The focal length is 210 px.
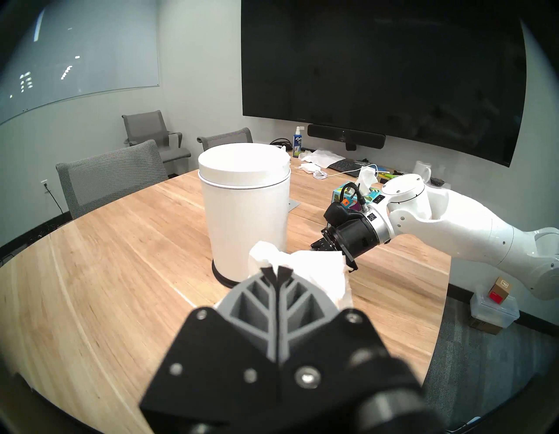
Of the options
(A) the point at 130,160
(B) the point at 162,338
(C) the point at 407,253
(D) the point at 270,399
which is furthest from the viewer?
(A) the point at 130,160

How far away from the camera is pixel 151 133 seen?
2.200 meters

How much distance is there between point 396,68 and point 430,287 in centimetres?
101.2

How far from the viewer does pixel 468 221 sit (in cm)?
29.8

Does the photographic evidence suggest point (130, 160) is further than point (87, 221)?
Yes

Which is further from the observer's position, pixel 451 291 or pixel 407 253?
pixel 451 291

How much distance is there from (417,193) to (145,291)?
1.874 ft

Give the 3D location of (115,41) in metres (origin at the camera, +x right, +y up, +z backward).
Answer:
(-1.636, 1.746, -1.618)

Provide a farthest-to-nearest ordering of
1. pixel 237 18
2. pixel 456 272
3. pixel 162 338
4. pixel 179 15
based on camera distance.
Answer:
pixel 179 15 > pixel 237 18 > pixel 456 272 > pixel 162 338

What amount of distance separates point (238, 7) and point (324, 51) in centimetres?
88.1

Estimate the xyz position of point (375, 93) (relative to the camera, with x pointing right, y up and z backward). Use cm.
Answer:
(50.0, 62.5, -101.2)

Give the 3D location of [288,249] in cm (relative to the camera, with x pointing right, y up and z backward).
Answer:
(2.9, -9.0, -56.8)

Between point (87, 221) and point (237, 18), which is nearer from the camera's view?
point (87, 221)

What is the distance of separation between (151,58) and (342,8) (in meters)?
2.157

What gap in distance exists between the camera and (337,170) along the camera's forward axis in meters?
1.139

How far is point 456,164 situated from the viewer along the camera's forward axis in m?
1.005

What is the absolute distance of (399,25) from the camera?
2.631 feet

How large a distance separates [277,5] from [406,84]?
2.934 ft

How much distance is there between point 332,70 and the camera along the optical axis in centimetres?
108.4

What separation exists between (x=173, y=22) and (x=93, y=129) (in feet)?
4.392

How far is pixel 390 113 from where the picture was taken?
1.011 metres

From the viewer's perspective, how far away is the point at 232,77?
1617 millimetres

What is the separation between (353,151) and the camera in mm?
1330
